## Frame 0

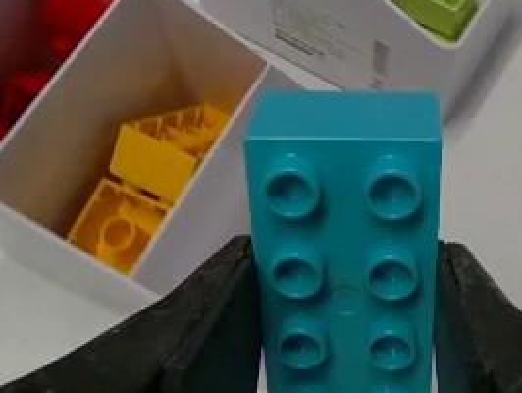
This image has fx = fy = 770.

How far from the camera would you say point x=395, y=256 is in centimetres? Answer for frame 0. around 12.3 centimeters
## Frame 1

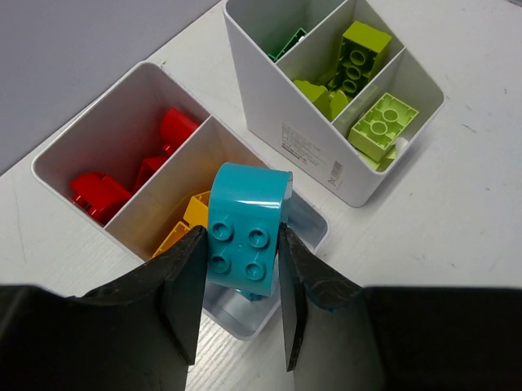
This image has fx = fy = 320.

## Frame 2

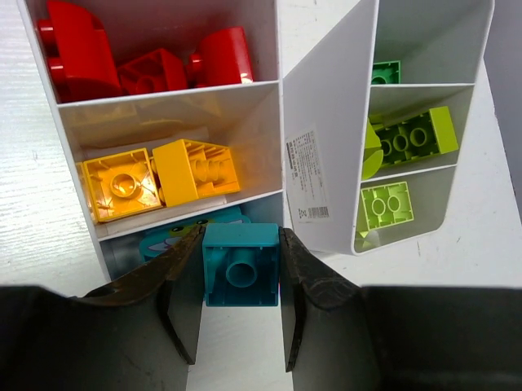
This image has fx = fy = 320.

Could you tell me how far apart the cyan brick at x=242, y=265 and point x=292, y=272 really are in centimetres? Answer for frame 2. around 5.0 centimeters
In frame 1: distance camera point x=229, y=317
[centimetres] around 23.3 centimeters
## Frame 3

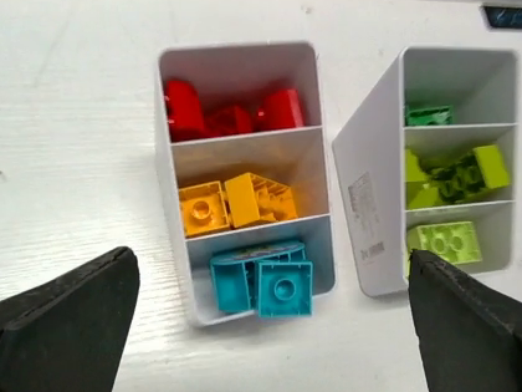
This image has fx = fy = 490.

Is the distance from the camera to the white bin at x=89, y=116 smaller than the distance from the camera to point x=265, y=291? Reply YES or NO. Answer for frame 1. NO
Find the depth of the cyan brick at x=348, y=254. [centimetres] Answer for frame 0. around 12.8 centimeters
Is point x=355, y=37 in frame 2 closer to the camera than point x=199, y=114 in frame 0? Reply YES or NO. YES
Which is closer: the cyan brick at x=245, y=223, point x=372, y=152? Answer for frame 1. the cyan brick at x=245, y=223
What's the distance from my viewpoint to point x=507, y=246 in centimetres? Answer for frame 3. around 35.1 centimeters
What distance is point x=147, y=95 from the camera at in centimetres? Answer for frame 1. around 20.7 centimeters
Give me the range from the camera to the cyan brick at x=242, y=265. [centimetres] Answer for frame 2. around 13.8 centimeters
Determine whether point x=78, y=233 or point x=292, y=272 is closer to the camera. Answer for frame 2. point x=292, y=272
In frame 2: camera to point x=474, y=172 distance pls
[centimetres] around 38.0 centimeters
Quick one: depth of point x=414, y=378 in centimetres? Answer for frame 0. around 14.0 centimeters
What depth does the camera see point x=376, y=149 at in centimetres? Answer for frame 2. around 19.9 centimeters
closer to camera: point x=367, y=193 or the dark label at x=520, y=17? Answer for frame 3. point x=367, y=193
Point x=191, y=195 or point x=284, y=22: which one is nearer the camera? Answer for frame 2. point x=191, y=195
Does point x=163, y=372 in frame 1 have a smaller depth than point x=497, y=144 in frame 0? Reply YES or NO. YES
